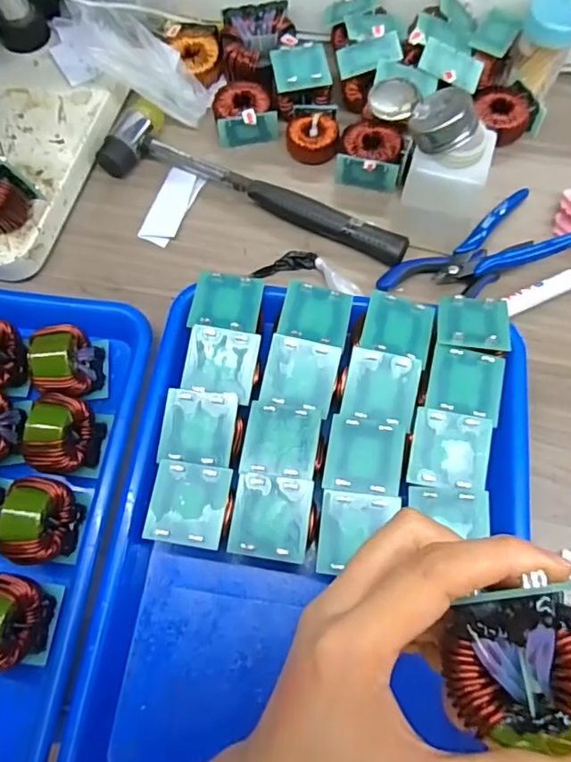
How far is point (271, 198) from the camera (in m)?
0.419
